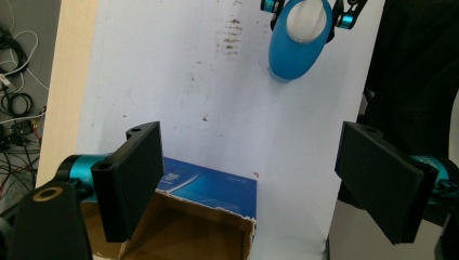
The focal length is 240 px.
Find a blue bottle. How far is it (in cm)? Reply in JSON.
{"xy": [297, 44], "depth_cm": 25.0}
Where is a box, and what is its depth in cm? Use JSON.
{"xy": [196, 224], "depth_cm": 40.8}
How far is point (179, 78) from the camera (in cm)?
43.0
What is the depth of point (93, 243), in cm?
30.1
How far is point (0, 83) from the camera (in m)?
1.185
